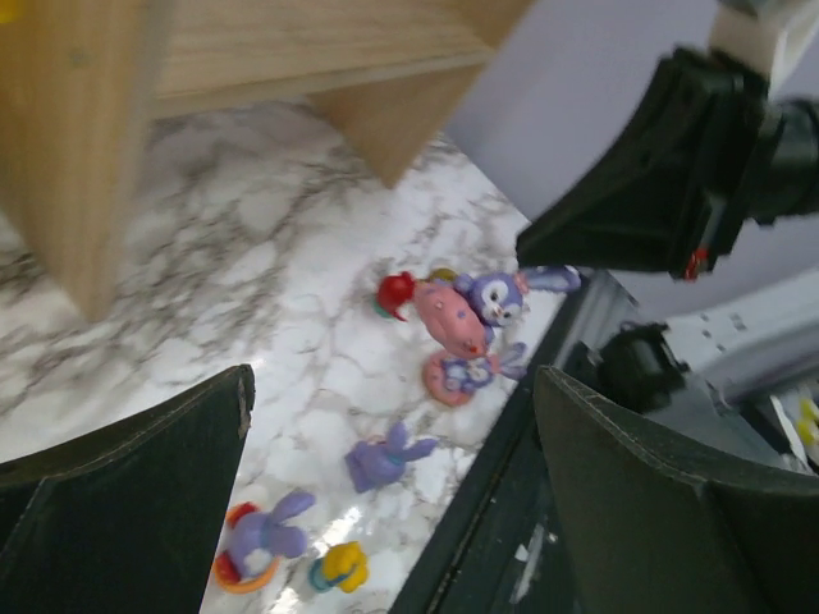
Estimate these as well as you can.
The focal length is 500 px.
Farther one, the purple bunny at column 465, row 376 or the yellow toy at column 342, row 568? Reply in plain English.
Of the purple bunny at column 465, row 376 and the yellow toy at column 342, row 568, the one farther from the camera is the purple bunny.
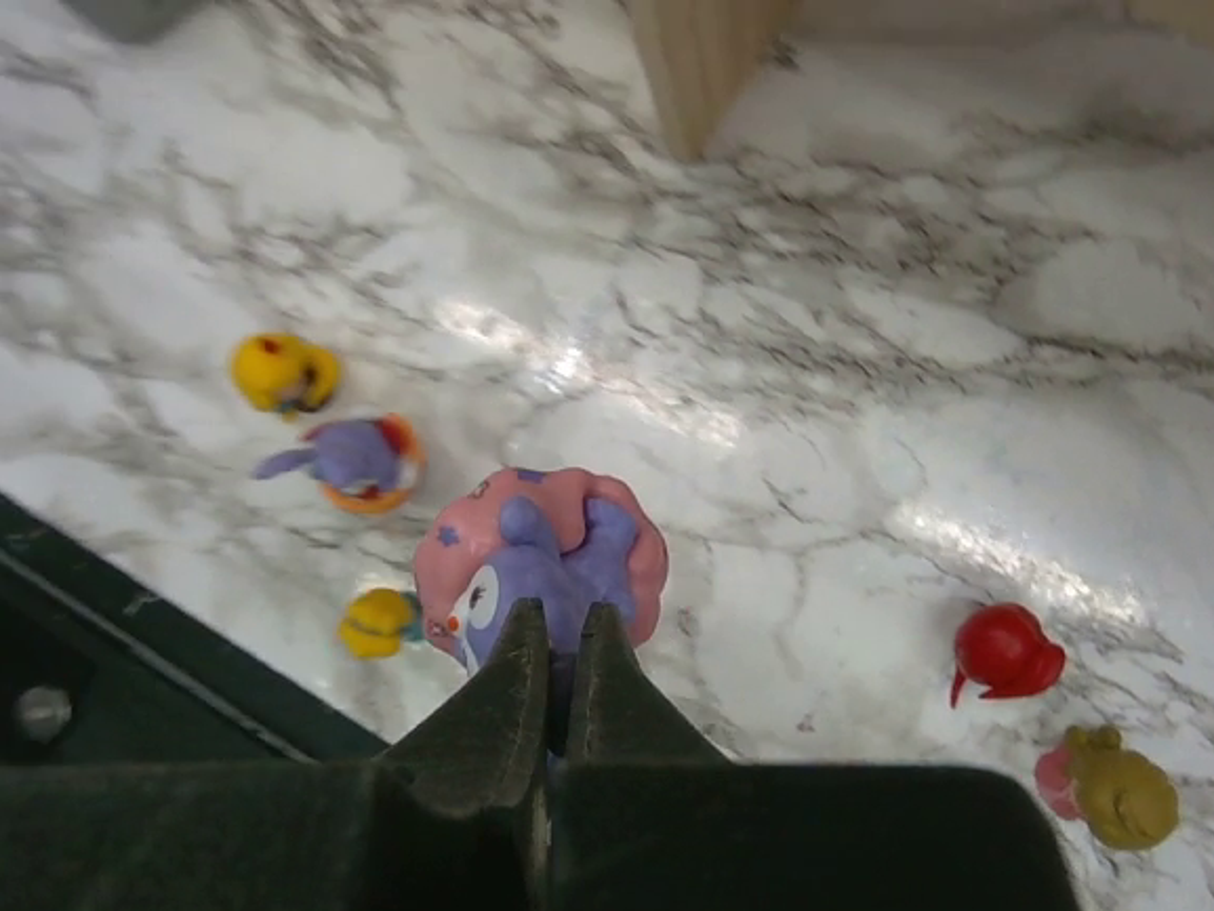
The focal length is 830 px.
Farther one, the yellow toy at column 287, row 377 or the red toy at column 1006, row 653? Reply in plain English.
Of the yellow toy at column 287, row 377 and the red toy at column 1006, row 653, the one farther from the camera is the yellow toy.
